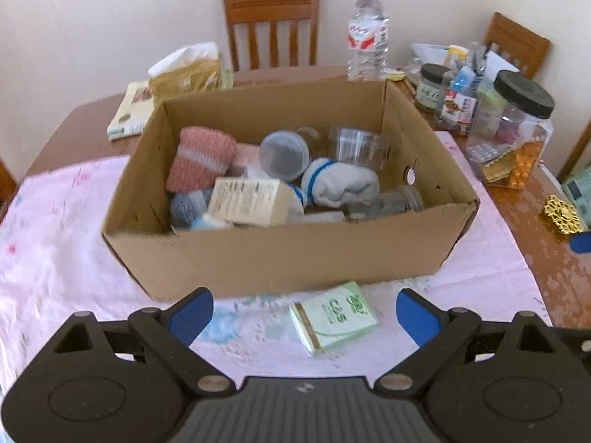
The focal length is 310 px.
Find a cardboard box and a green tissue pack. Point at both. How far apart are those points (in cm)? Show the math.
Cardboard box: pixel (286, 258), depth: about 22.9 cm
Green tissue pack: pixel (339, 315), depth: about 25.0 cm
Difference across the image: about 6.7 cm
Depth difference = 25.0 - 22.9 = 2.1 cm
Total distance = sqrt(difference across the image^2 + depth difference^2) = sqrt(6.7^2 + 2.1^2) = 7.0 cm
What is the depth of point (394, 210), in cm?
29.0
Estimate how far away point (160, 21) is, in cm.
101.2
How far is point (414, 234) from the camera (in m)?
0.227
